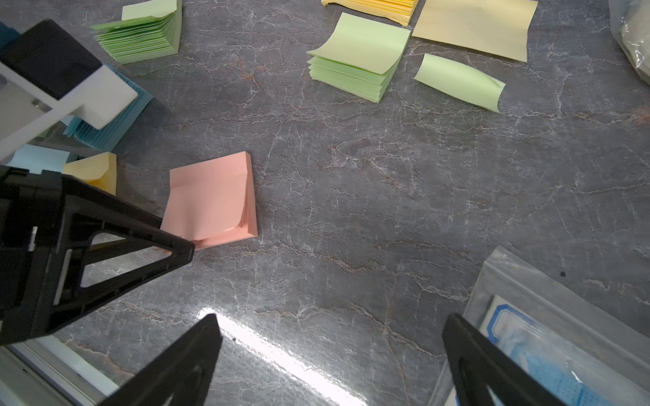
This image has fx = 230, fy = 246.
Query: Need depth of the pale yellow page at pixel <486, 26> from the camera.
Result: 23 centimeters.
Query: Check whether the width of the green page at pixel <448, 75> is under 2 centimeters. Yes or no?
Result: No.
Query: What is the longest measurement of the green page at pixel <448, 75>?
Result: 8 centimeters.
Query: If you measured straight from the green page at pixel <448, 75> to the pale yellow page at pixel <486, 26> with a ruler, what would you get?
Result: 7 centimeters.
